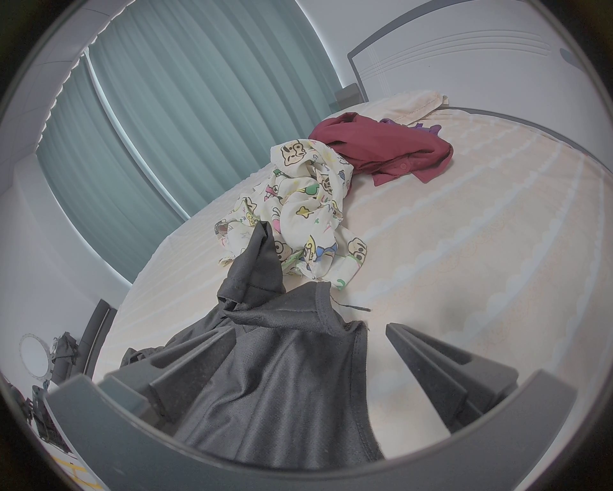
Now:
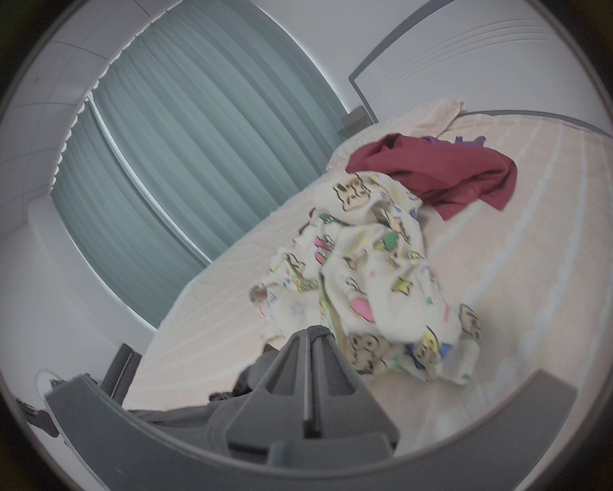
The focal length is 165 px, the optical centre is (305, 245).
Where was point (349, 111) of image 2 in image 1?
[343, 86]
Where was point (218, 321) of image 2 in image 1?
[190, 260]
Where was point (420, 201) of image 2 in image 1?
[350, 166]
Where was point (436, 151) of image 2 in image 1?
[366, 127]
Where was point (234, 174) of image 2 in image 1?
[221, 133]
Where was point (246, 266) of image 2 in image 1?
[220, 217]
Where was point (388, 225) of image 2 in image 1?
[316, 179]
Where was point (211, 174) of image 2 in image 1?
[198, 131]
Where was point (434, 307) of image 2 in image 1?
[318, 225]
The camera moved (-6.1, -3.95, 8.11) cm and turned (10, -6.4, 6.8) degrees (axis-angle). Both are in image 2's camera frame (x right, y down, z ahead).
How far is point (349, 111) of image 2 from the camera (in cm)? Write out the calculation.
Match in image 1: (343, 86)
Lens distortion: too large to triangulate
Depth ≈ 112.8 cm
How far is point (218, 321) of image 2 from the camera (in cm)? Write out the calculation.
Match in image 1: (190, 260)
Lens distortion: too large to triangulate
Depth ≈ 39.8 cm
